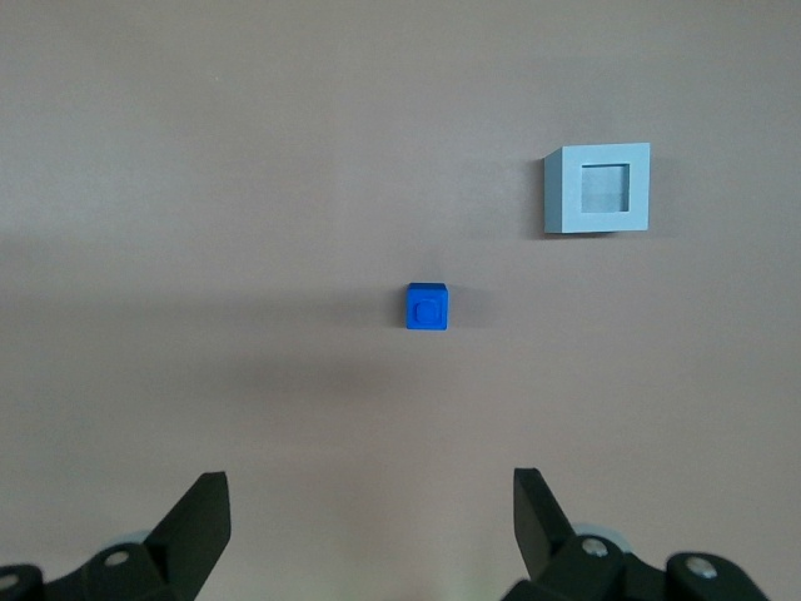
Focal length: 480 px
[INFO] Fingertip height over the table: 45.8cm
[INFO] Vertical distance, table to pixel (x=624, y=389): 0.0cm
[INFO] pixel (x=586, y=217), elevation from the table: 8.1cm
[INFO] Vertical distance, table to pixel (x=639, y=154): 7.9cm
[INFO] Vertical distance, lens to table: 60.3cm
